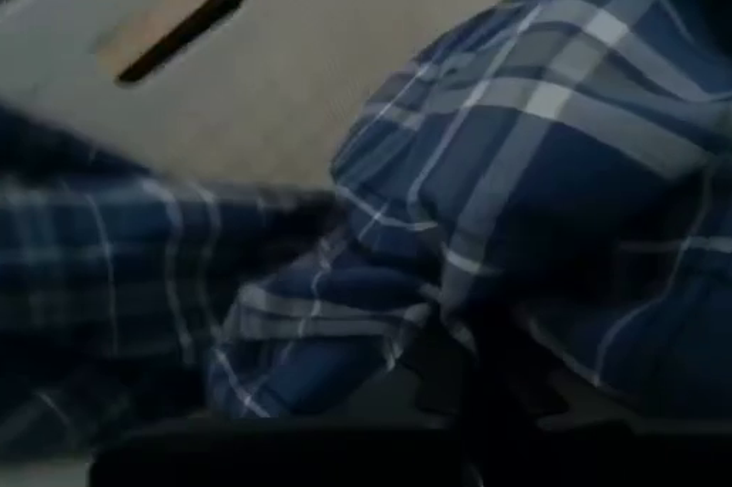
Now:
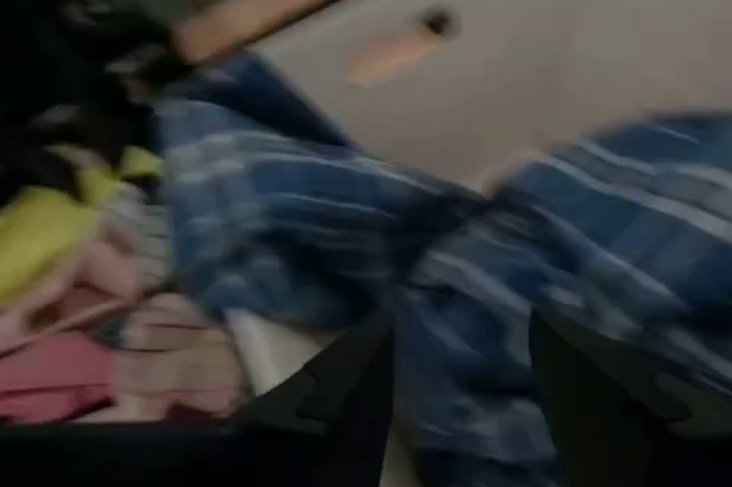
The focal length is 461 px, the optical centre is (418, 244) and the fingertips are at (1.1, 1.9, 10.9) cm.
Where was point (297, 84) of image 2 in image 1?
[8, 98]
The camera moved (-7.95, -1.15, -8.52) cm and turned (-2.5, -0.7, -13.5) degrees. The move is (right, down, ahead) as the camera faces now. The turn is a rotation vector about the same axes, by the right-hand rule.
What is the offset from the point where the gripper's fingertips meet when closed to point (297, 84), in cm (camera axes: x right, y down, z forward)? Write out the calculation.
Same point in image 1: (8, 98)
Lens distortion: small
With the camera's turn undone = (8, 98) rotated by (2.5, 0.7, 13.5) degrees = (58, -15)
Shift in x = 58 - 297 = -239 px
Pixels from centre = 58 - 418 = -360 px
Depth = (focal length × move right - pixels from centre × move ahead) / shift = (461 × (-7.95) - (-360) × (-8.52)) / (-239) = (-3664.95 - 3067.2) / (-239) = -6732.15 / (-239) = 28.2 cm
Right of the camera = (x - centre x) × depth / focal length = (297 - 418) × 28.2 / 461 = -7.4 cm
Down from the camera = (y - centre y) × depth / focal length = (84 - 244) × 28.2 / 461 = -9.8 cm
Offset = (right, down, depth) - fingertips = (-7.4, -9.8, 28.2) - (1.1, 1.9, 10.9) = (-8.5, -11.7, 17.3) cm
If I closed now, would that point be between the fingertips? no
